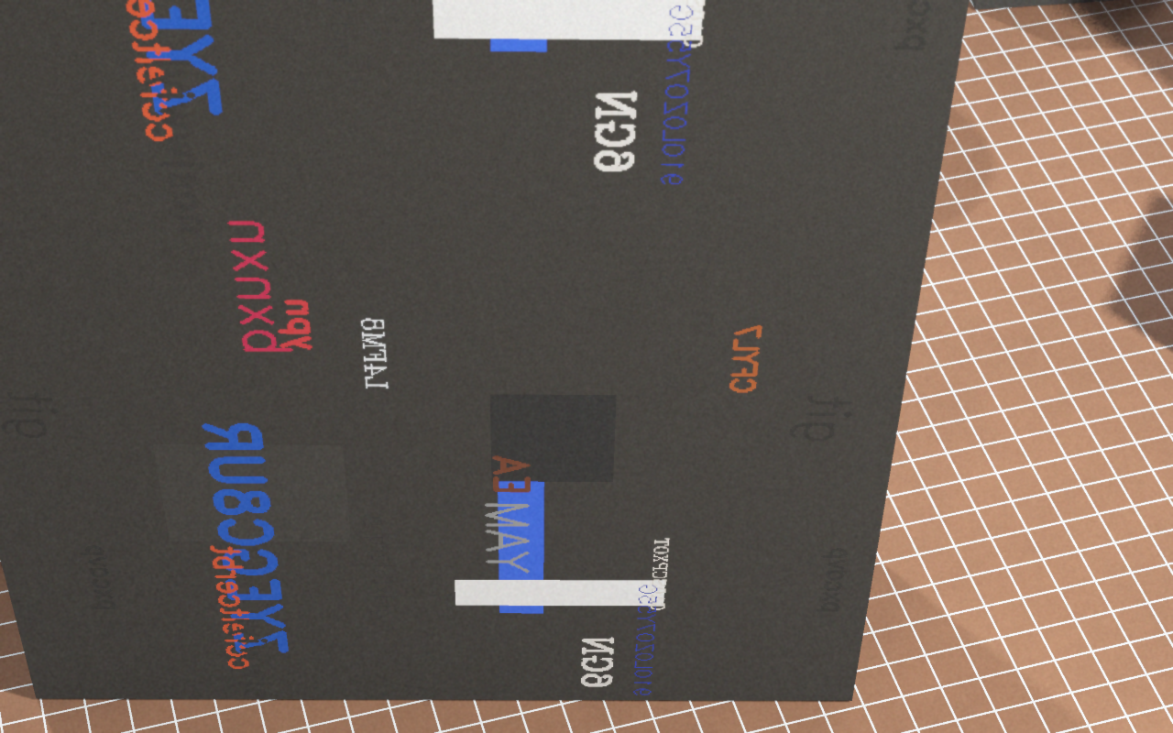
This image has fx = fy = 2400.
- Point (1039, 375) and point (82, 710): distance?
(A) 47.5 cm
(B) 28.9 cm
(C) 17.5 cm
- B
- Point (792, 372) and point (722, 63): distance?
(A) 21.1 cm
(B) 13.8 cm
(C) 32.4 cm
(D) 9.0 cm
- D
- Point (406, 611) and point (364, 579): distance?
- 1.6 cm
- Which one is closer to the lens, point (406, 611) or point (776, 229), in this image?
(A) point (776, 229)
(B) point (406, 611)
- A
- Tell me how far into the scene point (722, 63) sits, measured from the camera.
(A) 80.1 cm
(B) 15.8 cm
(C) 46.6 cm
(D) 27.1 cm
- C
- Checking: how far is point (364, 579) from my camera right now?
(A) 113.7 cm
(B) 58.3 cm
- B
- What's the depth of point (792, 372) in this frame?
(A) 53.0 cm
(B) 77.1 cm
(C) 112.1 cm
- A
